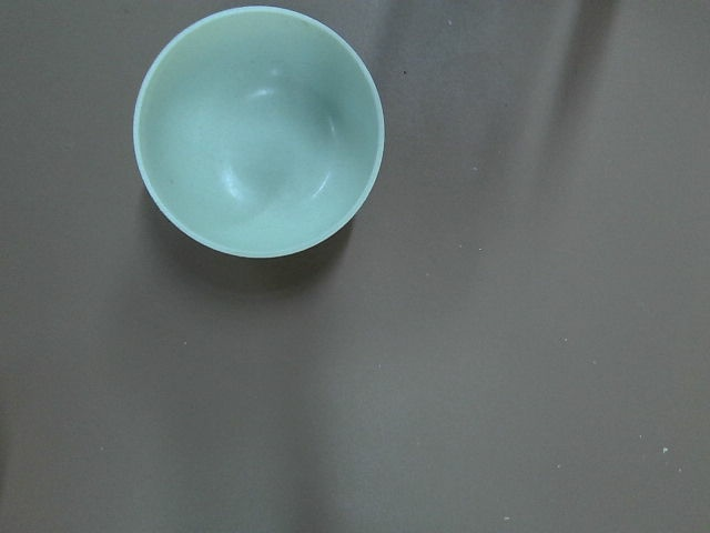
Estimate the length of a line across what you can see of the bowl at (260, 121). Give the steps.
Real span ~ 13.4 cm
Edge pixels: (133, 132), (383, 132)
Span in pixels = 383 - 133 = 250 px
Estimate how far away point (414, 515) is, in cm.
33.8
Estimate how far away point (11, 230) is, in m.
0.328
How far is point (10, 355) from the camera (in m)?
0.329
